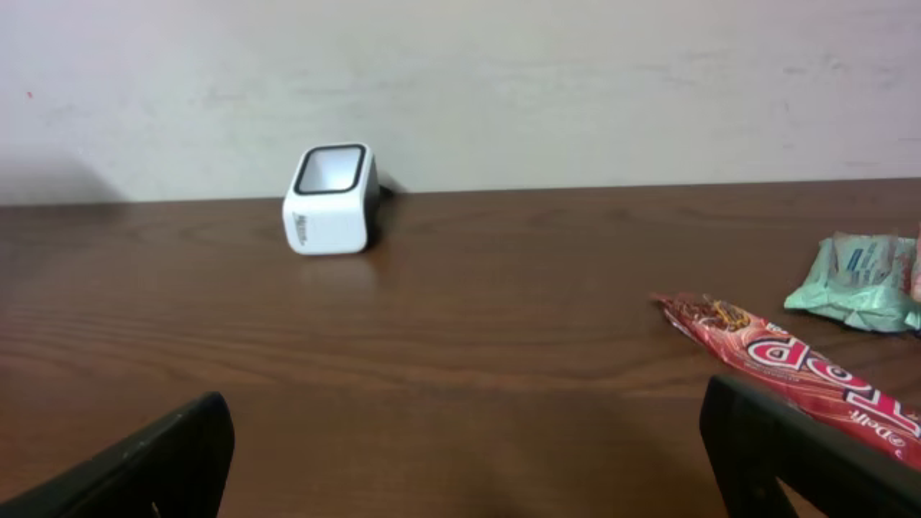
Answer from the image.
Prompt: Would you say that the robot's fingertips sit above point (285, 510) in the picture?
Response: yes

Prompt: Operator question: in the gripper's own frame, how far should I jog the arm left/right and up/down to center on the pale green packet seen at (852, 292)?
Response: right 28.4 centimeters, then down 9.1 centimeters

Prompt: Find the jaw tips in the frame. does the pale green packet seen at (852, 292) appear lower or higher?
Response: higher

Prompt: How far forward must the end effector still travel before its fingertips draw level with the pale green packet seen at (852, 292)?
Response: 22.3 centimeters

